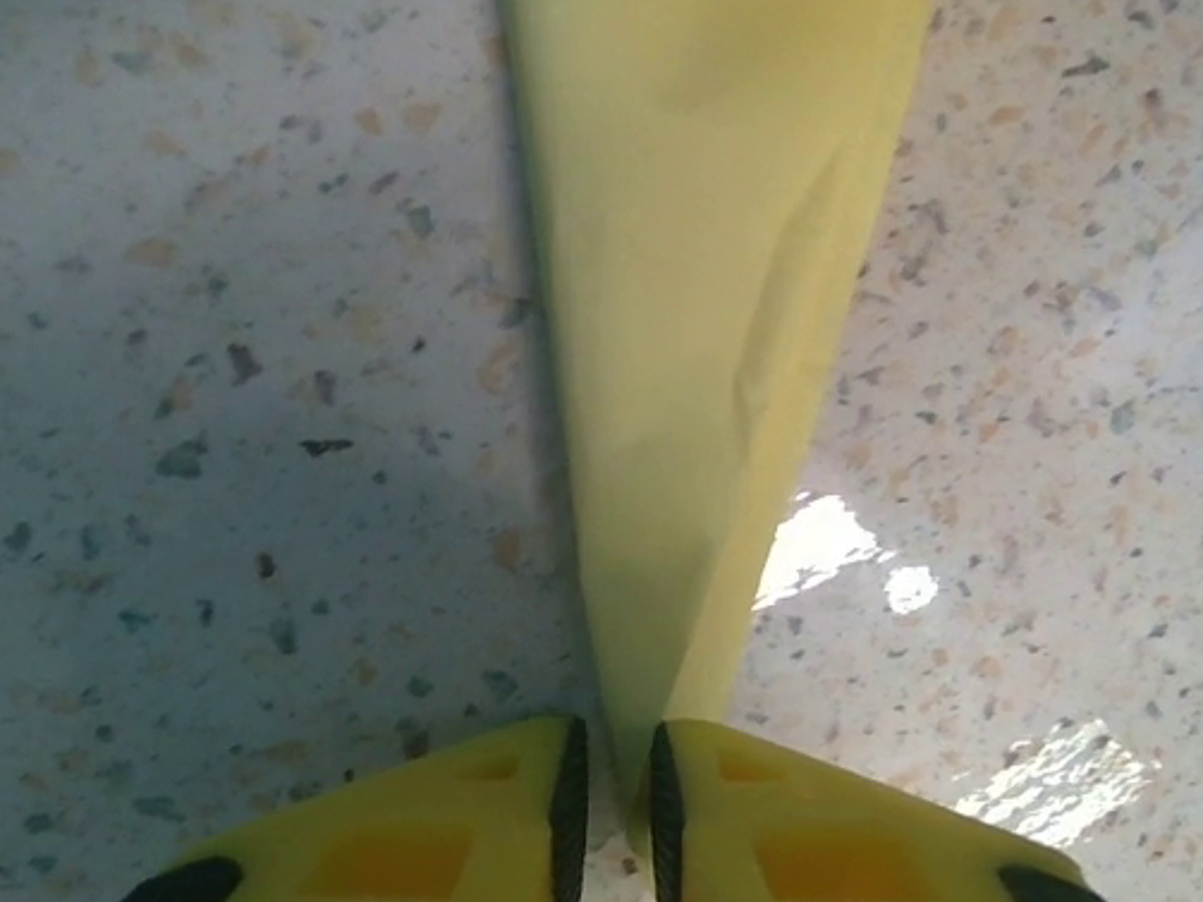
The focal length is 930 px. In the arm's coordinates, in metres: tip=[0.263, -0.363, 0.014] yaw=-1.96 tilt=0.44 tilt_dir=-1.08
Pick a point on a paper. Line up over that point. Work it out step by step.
Paper: at (718, 17)
Spot straight below the gripper: (615, 760)
Gap right in the picture ≈ 0.009 m
Gap up in the picture ≈ 0.072 m
Picture right, in the arm's axes = (cos(yaw), sin(yaw)) = (cos(-1.96), sin(-1.96)) = (-0.379, -0.925)
Picture up, in the arm's axes = (-sin(yaw), cos(yaw)) = (0.925, -0.379)
Move = gap right * picture right + gap up * picture up = 0.009 * (-0.379, -0.925) + 0.072 * (0.925, -0.379) = (0.063, -0.036) m
Target = tip + move = (0.263, -0.363) + (0.063, -0.036) = (0.326, -0.399) m
Length of the move = sqrt(0.063^2 + (-0.036)^2) = 0.073 m
Lined up to begin with (within 0.02 m)? 0.073 >= 0.02, so no
